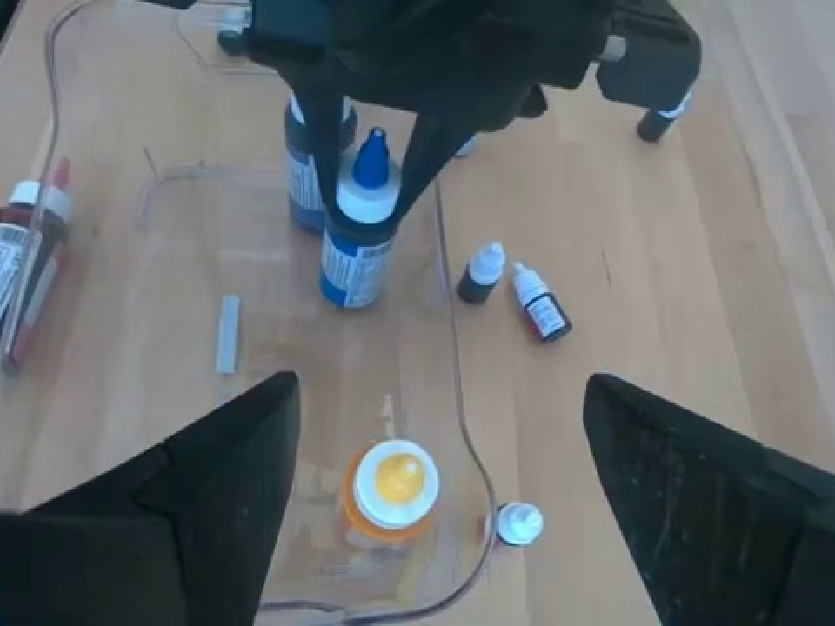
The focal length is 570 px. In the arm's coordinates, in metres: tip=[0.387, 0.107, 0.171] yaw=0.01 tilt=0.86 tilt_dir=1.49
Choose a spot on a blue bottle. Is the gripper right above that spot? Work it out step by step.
Blue bottle: pixel (362, 226)
Going straight down, the gripper lands at: (399, 489)
Error right in the image ≈ -0.014 m
Error up in the image ≈ 0.110 m
Image right, in the arm's axes = (cos(yaw), sin(yaw)) = (cos(0.01), sin(0.01)) = (1.000, 0.010)
Image up, in the arm's axes = (-sin(yaw), cos(yaw)) = (-0.010, 1.000)
Move = error right × image right + error up × image up = -0.014 × (1.000, 0.010) + 0.110 × (-0.010, 1.000) = (-0.015, 0.110) m
Target = tip + move = (0.387, 0.107) + (-0.015, 0.110) = (0.372, 0.217) m
Length of the move = √((-0.015)² + 0.110²) = 0.111 m
Lined up (within 0.02 m)? 0.111 ≥ 0.02, so no
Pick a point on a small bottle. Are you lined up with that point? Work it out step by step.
Small bottle: pixel (540, 305)
Going straight down, the gripper lands at: (399, 489)
Error right in the image ≈ 0.088 m
Error up in the image ≈ 0.118 m
Image right, in the arm's axes = (cos(yaw), sin(yaw)) = (cos(0.01), sin(0.01)) = (1.000, 0.010)
Image up, in the arm's axes = (-sin(yaw), cos(yaw)) = (-0.010, 1.000)
Move = error right × image right + error up × image up = 0.088 × (1.000, 0.010) + 0.118 × (-0.010, 1.000) = (0.087, 0.119) m
Target = tip + move = (0.387, 0.107) + (0.087, 0.119) = (0.474, 0.226) m
Length of the move = √(0.087² + 0.119²) = 0.147 m
Lined up (within 0.02 m)? 0.147 ≥ 0.02, so no
